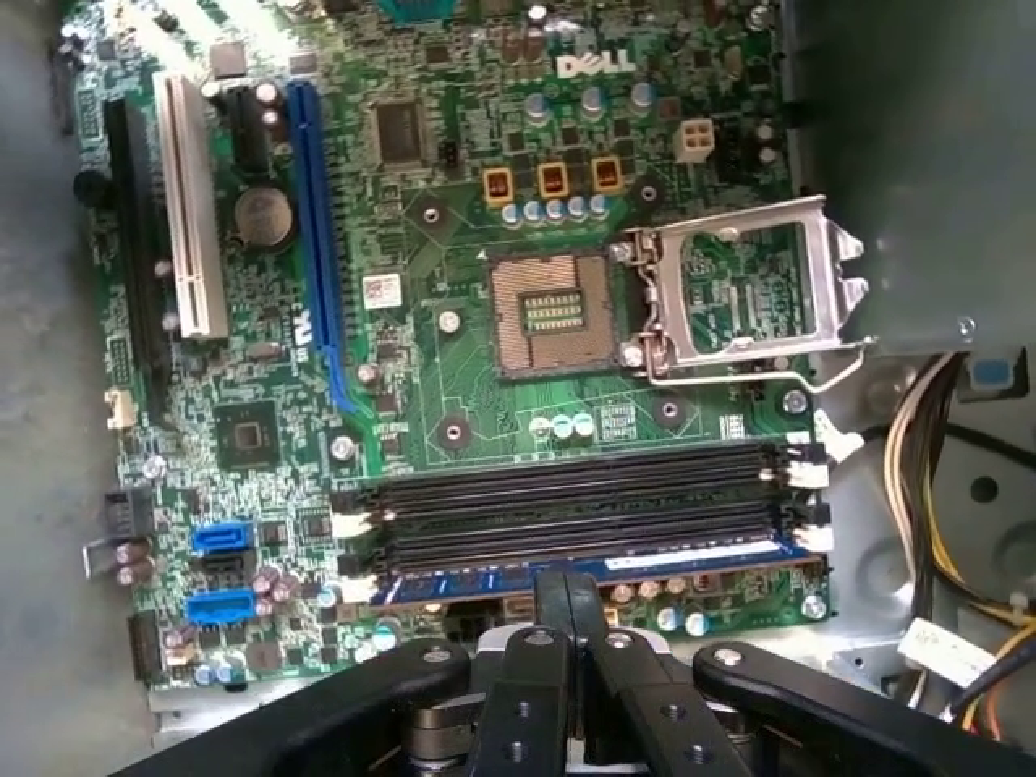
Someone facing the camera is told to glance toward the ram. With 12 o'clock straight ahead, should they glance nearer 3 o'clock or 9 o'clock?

9 o'clock

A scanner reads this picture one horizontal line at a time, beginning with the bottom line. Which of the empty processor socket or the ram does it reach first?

the ram

